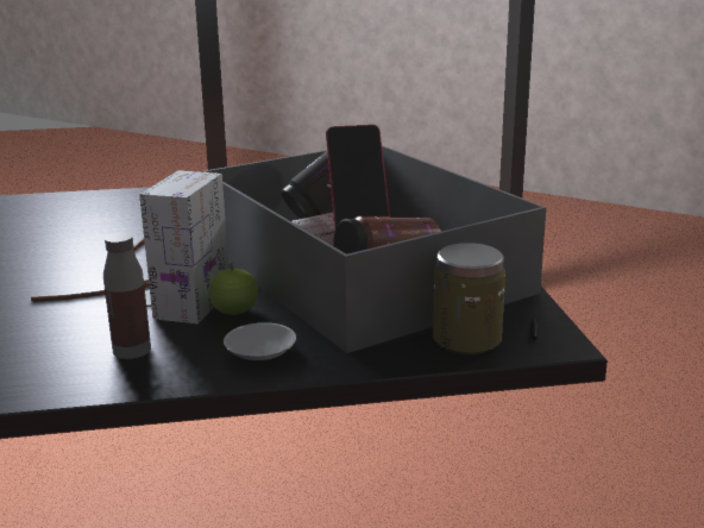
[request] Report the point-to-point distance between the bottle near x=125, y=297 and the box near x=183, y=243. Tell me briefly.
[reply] Just about 4.2 inches.
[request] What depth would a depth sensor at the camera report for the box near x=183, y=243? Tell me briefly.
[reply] 40.5 inches, roughly.
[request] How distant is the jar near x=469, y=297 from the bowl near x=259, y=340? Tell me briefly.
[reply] Best guess: 9.9 inches.
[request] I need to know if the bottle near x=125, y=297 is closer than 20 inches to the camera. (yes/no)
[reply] No
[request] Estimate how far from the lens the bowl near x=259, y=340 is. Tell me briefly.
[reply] 40.0 inches from the camera.
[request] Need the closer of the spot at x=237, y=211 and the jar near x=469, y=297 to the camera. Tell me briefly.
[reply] Going with the jar near x=469, y=297.
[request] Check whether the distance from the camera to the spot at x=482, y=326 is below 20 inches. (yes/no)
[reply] No
